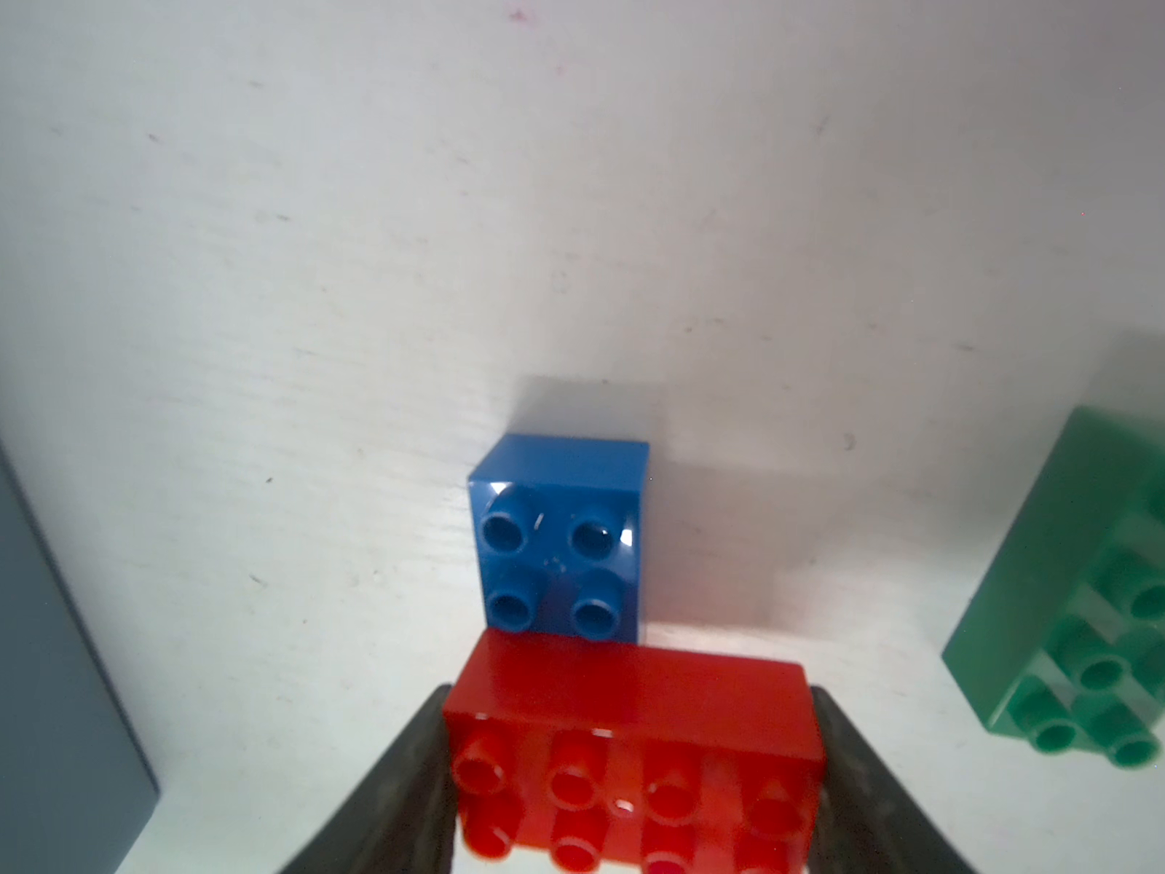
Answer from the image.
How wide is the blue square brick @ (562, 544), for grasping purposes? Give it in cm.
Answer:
That'd be about 2.9 cm.
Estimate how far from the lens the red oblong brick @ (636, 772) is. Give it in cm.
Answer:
It's about 7.9 cm away.
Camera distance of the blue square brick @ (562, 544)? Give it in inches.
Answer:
Maybe 3.5 in.
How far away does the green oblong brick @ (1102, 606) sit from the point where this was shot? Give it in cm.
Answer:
9.1 cm or so.
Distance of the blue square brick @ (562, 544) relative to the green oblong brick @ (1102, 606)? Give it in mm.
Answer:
Just about 100 mm.
